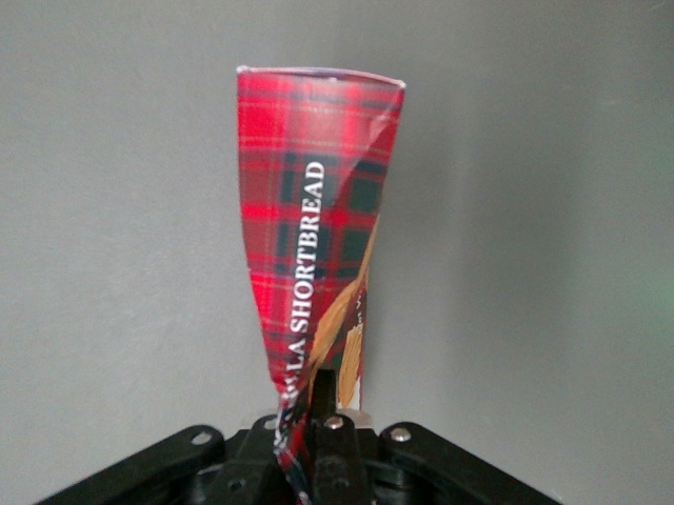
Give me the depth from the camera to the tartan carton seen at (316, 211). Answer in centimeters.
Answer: Around 10 cm.
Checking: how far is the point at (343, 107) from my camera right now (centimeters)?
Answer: Around 9 cm.
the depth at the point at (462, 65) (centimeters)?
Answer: Around 34 cm.
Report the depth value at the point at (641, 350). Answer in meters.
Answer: Around 0.41 m.
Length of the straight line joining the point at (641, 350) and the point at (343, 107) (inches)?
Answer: Around 18 in.
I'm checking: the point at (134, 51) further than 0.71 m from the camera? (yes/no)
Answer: No.
